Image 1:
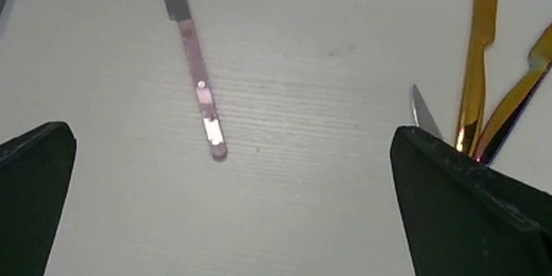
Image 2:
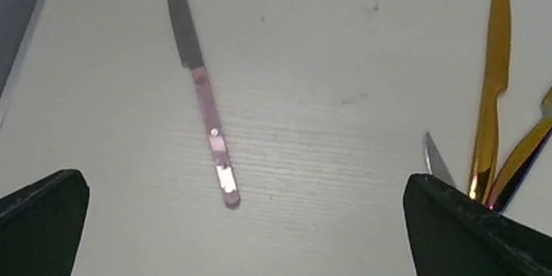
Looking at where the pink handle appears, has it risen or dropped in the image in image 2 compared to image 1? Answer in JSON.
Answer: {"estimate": "dropped"}
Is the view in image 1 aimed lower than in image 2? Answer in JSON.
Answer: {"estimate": "yes"}
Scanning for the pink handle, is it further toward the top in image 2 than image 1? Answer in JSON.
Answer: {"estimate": "no"}
